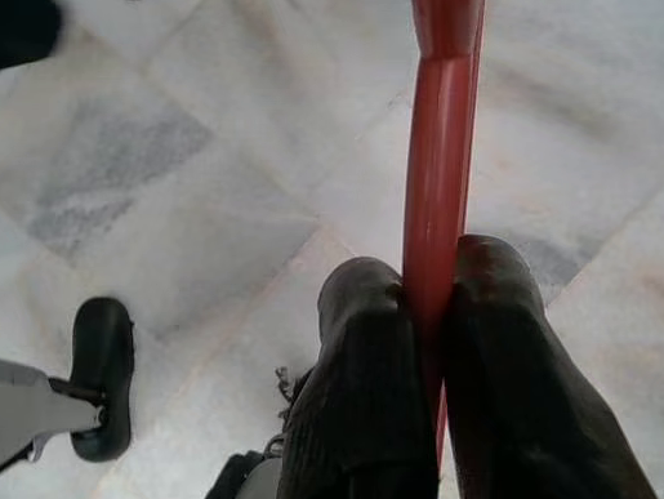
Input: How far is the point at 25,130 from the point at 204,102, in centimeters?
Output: 23 cm
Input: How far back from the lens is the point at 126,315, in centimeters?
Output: 62 cm
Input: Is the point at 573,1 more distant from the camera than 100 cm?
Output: Nope
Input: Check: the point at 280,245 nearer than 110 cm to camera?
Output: Yep
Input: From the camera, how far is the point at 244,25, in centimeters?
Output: 64 cm
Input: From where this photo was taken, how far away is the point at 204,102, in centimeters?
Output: 64 cm
